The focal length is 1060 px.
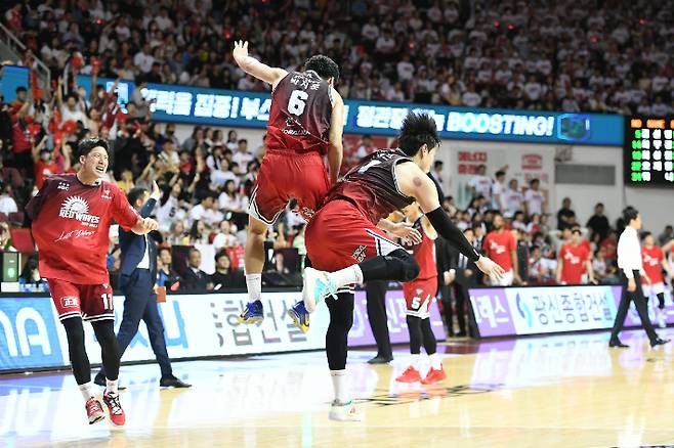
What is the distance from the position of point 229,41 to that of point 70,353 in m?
18.7

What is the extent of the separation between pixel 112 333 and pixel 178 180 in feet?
39.7

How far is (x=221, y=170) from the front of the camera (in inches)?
873

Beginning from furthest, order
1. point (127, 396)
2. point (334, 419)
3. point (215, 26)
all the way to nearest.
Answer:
point (215, 26) → point (127, 396) → point (334, 419)

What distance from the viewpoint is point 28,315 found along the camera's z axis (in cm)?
1306

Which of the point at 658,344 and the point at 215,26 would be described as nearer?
the point at 658,344

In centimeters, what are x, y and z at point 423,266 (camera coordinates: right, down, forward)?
(101, 50, 1237)

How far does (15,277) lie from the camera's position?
14.1 m

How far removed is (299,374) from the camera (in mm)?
12875

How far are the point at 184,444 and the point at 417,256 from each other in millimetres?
5523

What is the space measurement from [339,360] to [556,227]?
895 inches

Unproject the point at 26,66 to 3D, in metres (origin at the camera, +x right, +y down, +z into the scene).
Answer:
(-5.83, -2.95, 19.81)

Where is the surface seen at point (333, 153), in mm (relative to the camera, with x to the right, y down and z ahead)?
(-28, -557, 8383)

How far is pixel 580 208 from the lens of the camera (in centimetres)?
3152

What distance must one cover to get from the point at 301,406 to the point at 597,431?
2.91 metres

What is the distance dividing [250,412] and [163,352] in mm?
2492

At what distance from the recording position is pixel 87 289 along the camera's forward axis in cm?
838

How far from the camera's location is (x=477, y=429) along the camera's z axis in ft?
26.9

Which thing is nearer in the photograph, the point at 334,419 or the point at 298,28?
the point at 334,419

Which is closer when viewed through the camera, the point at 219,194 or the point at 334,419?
the point at 334,419

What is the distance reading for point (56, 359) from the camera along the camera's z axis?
1330 cm

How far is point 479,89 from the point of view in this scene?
29.9 meters

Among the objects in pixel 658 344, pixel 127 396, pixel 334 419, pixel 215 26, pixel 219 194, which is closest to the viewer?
pixel 334 419
